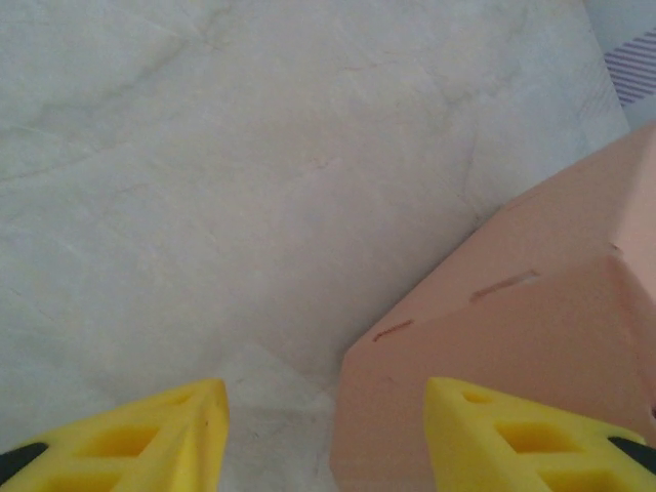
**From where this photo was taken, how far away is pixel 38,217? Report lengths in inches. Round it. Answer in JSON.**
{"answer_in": 5}

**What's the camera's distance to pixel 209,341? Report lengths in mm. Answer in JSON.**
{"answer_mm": 139}

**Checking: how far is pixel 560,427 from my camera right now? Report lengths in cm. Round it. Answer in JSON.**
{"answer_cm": 7}

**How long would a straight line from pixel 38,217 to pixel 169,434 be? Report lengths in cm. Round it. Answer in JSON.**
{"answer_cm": 9}

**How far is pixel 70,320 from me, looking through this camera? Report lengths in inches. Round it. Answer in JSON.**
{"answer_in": 5}

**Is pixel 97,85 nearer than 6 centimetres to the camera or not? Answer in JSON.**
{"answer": false}

